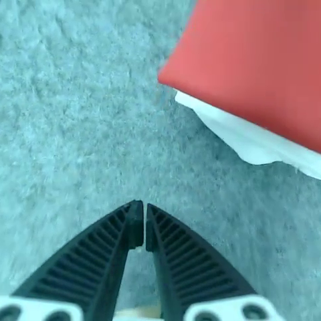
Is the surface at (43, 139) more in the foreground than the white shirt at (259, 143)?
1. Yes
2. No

2

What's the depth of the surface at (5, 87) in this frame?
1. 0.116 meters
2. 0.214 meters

2

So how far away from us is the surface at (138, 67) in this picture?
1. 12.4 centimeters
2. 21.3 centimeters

2

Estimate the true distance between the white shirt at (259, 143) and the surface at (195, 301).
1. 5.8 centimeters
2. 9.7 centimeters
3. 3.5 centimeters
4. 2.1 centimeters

2

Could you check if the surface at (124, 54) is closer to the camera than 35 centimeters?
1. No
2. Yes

2

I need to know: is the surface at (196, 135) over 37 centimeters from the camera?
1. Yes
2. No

2

